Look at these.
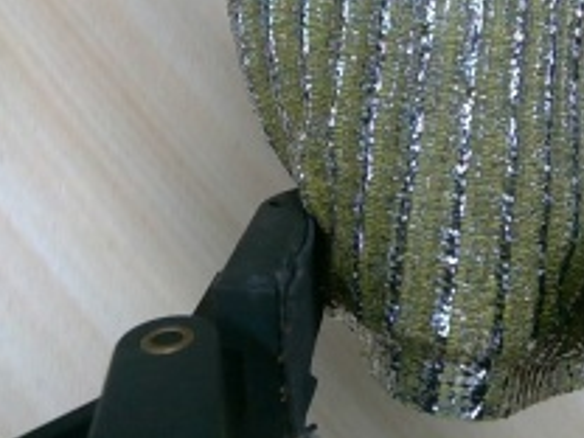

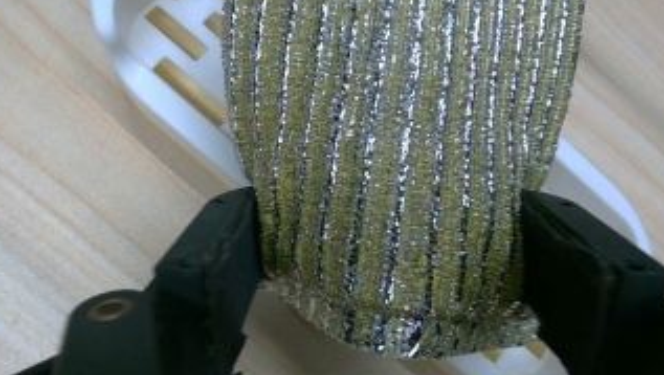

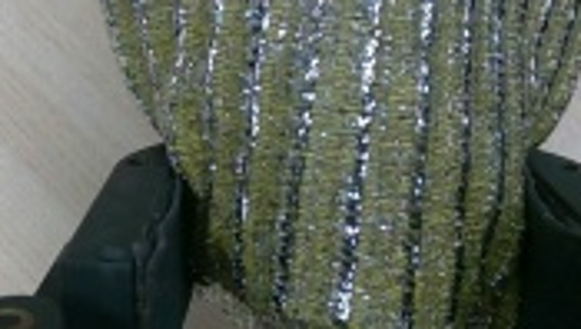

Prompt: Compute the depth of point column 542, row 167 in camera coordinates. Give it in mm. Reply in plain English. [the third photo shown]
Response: I'd say 92 mm.

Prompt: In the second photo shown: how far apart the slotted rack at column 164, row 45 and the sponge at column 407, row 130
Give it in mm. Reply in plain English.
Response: The distance is about 75 mm.

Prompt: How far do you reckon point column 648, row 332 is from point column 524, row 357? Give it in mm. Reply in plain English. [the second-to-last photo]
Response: I'd say 58 mm.

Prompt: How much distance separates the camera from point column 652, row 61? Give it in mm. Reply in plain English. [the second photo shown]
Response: About 165 mm from the camera.

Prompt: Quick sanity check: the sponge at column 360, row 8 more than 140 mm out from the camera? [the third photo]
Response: No

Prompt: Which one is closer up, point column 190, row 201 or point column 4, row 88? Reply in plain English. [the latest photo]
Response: Point column 190, row 201, it seems.

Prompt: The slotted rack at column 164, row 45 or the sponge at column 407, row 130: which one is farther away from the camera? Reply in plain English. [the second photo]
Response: That's the slotted rack.

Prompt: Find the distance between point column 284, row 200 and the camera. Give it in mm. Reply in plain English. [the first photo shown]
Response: About 96 mm.

